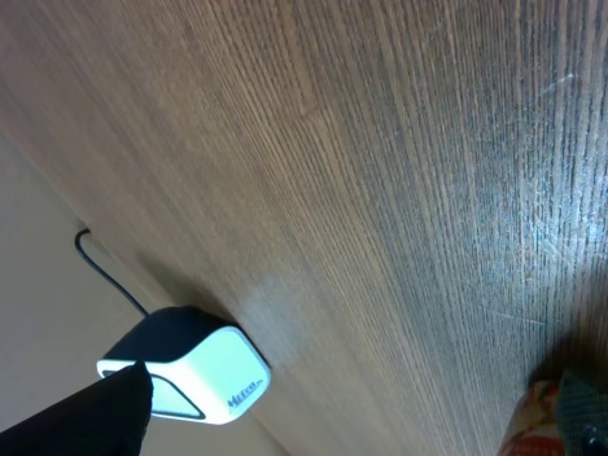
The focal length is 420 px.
Is the scanner at pixel (188, 369) right of the gripper or left of it? Answer: left
From the wrist camera view, how far is the jar at pixel (541, 429) from the fingertips, in cm? Leave out the unit. Answer: 8.4
Give the along-axis distance from the fingertip plane to the scanner at pixel (188, 369). Report lengths in cm. Leave out the unit. Answer: 17.6
